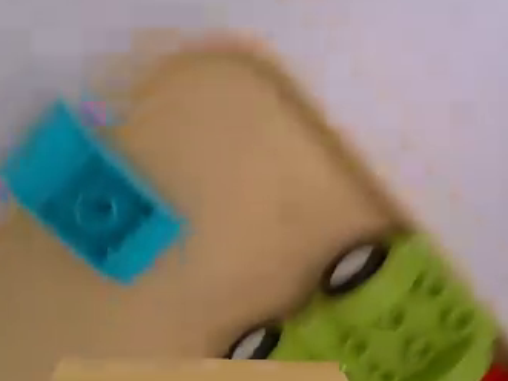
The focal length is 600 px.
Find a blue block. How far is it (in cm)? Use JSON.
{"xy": [82, 189], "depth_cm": 18.9}
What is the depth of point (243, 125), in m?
0.21
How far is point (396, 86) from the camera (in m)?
0.20
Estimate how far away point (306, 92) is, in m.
0.20
